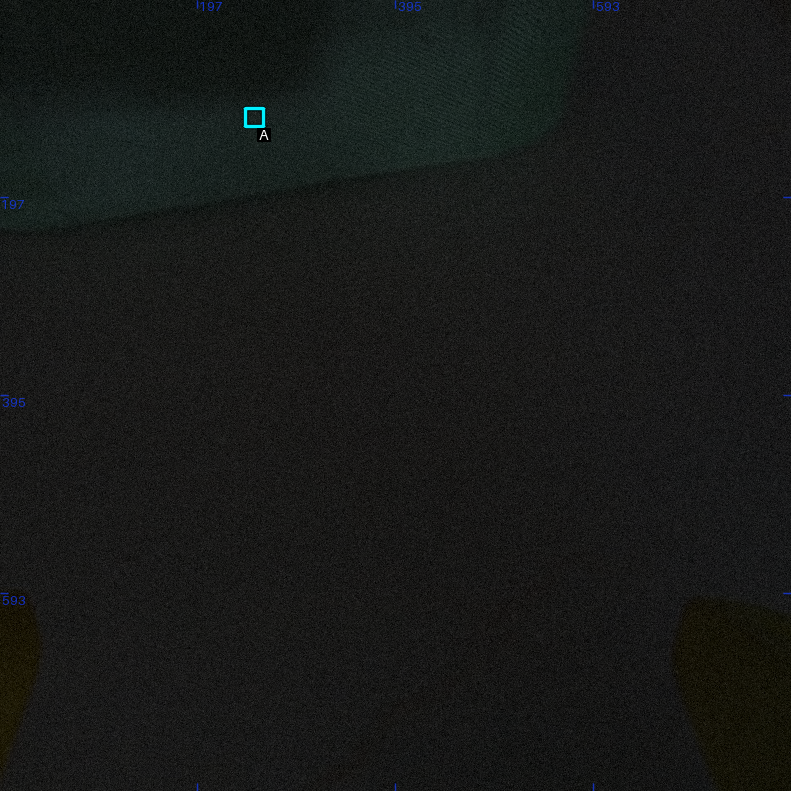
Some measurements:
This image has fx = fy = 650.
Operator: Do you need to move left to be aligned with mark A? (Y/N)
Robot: Y
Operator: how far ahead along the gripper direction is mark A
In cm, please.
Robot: 16.7cm
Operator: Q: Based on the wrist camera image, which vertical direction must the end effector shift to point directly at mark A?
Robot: up
